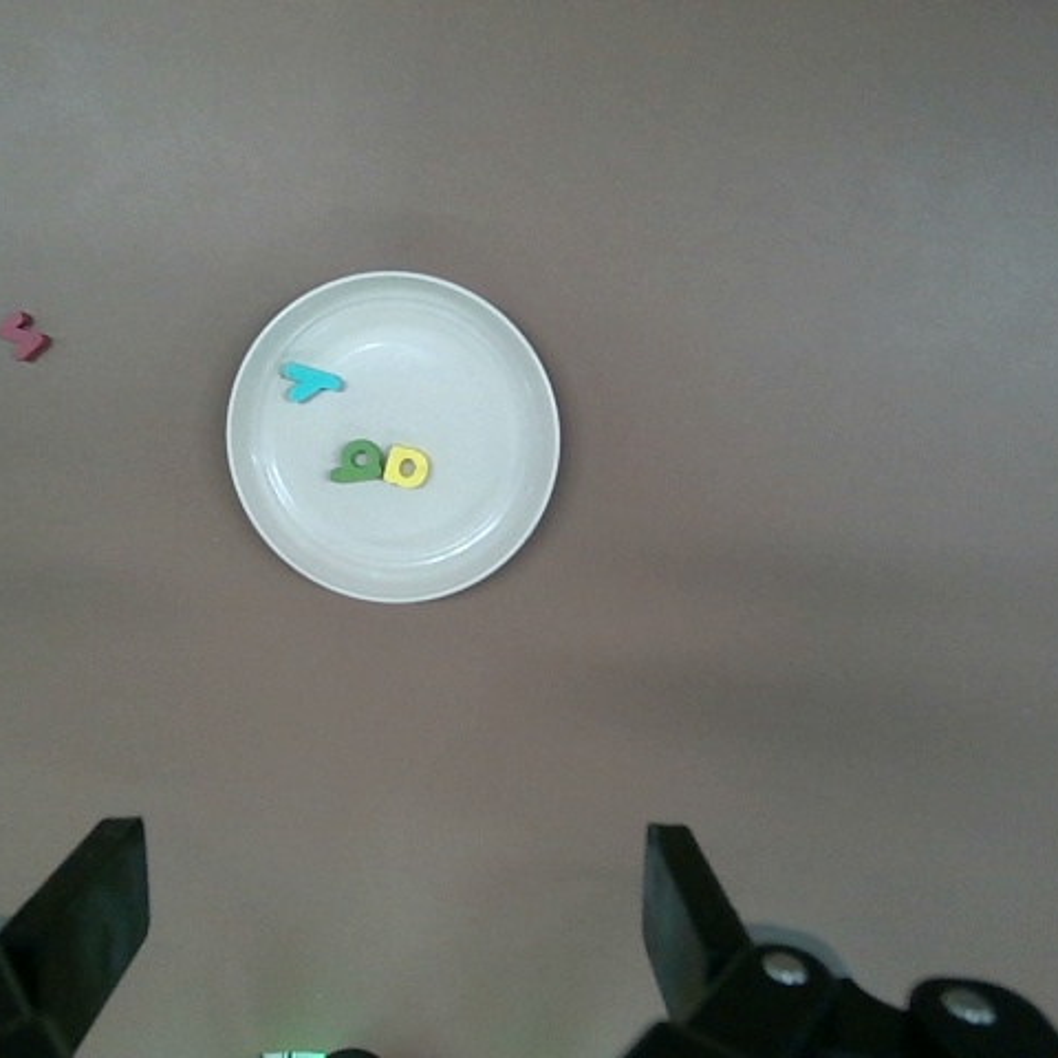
At what distance from the camera does the beige plate appear in centimeters? Return JSON. -> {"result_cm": 51.7}
how wide would u say the beige plate is
Answer in centimeters. Return JSON. -> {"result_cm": 20.1}
